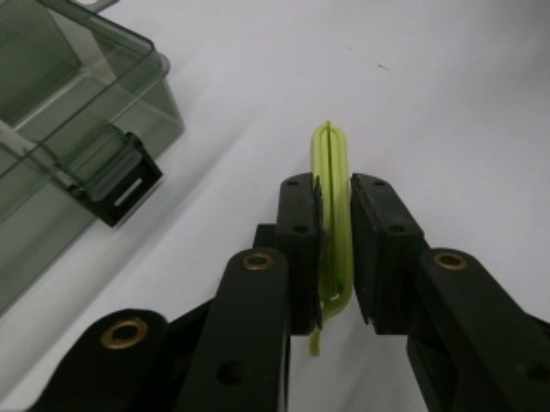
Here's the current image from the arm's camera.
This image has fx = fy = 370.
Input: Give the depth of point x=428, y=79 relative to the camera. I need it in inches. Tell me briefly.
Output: From the lens, point x=428, y=79 is about 6.5 in away.
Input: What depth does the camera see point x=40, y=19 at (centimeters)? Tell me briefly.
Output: Point x=40, y=19 sits 15.1 cm from the camera.
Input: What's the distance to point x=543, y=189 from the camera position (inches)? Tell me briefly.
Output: From the lens, point x=543, y=189 is about 5.3 in away.
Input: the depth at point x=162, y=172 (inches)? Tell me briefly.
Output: The distance between the lens and point x=162, y=172 is 5.6 in.
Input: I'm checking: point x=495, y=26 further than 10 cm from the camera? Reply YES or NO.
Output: YES
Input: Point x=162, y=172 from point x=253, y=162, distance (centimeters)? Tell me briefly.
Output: Point x=162, y=172 and point x=253, y=162 are 3.4 cm apart.
